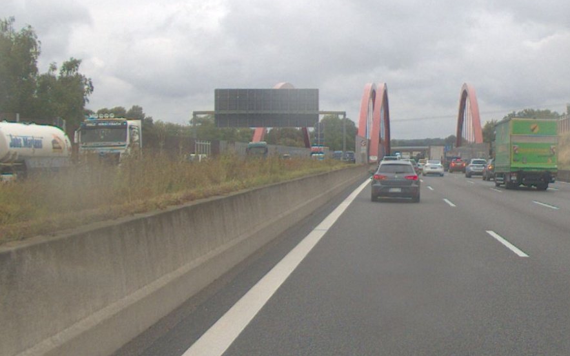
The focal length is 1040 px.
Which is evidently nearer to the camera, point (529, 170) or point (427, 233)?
point (427, 233)

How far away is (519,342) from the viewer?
8684 millimetres

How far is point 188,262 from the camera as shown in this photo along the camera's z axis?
454 inches

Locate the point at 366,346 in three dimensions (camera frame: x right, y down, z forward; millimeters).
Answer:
(674, 1320, 8581)

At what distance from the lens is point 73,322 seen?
7401 millimetres

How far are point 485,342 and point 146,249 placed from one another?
125 inches

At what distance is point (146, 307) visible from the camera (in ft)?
30.4

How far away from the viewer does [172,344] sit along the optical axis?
343 inches

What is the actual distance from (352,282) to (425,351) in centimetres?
450

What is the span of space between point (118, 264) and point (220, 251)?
4838 mm

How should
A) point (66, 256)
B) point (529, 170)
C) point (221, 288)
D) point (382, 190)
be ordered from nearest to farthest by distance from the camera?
point (66, 256)
point (221, 288)
point (382, 190)
point (529, 170)

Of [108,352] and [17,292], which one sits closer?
[17,292]

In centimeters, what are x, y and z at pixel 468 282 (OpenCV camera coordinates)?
(226, 124, 1277)

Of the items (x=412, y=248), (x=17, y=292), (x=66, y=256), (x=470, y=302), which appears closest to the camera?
(x=17, y=292)

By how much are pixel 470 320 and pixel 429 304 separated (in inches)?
44.3

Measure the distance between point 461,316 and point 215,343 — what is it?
2.74 meters

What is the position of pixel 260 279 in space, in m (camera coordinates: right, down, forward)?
(-0.29, 1.21, 13.19)

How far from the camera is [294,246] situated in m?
18.2

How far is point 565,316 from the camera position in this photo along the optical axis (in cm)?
1019

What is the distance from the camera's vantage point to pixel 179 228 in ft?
36.9

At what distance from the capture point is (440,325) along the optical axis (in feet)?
31.7

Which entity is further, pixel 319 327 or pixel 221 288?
pixel 221 288

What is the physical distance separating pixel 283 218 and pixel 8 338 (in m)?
15.2
